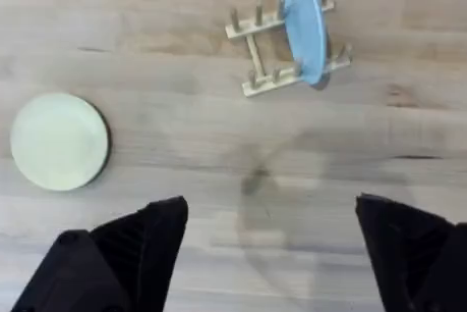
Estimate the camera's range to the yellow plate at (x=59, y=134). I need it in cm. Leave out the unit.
44.3
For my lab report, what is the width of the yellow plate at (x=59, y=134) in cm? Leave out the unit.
11.7
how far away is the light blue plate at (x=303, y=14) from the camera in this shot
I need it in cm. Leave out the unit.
35.5
